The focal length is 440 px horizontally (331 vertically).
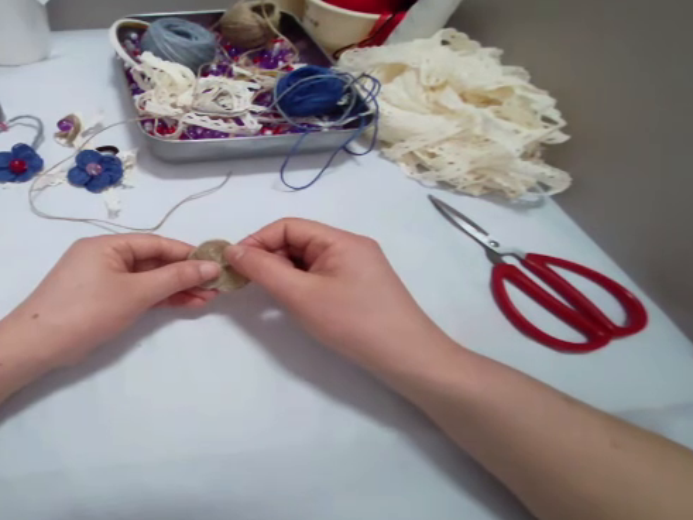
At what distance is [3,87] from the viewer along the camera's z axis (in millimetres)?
342

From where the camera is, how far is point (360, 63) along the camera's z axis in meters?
0.456

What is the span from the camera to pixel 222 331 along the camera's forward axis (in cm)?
28.8

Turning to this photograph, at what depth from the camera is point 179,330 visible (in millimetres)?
278

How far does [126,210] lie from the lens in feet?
1.029

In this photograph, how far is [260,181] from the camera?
1.241 ft

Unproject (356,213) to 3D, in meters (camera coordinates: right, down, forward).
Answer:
(0.007, -0.050, 0.394)

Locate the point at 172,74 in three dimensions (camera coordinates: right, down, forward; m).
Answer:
(-0.136, -0.214, 0.347)

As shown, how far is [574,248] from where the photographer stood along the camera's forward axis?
0.442m

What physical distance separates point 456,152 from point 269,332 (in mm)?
256

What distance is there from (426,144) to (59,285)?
340mm

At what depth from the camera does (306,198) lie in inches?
15.24

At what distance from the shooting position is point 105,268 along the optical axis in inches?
8.25

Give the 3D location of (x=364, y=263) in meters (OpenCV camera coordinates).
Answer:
(0.008, 0.003, 0.253)

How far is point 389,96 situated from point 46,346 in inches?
15.83
